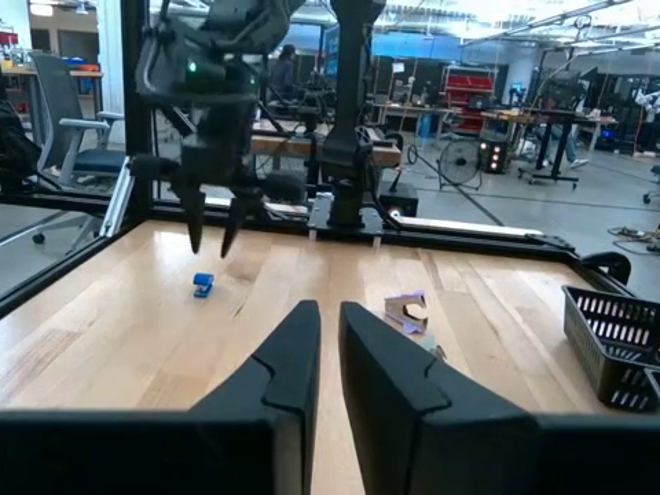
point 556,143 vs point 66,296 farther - point 556,143
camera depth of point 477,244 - 780 millimeters
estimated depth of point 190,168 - 445 millimeters
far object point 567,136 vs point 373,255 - point 567,136
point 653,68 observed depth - 4746 millimeters
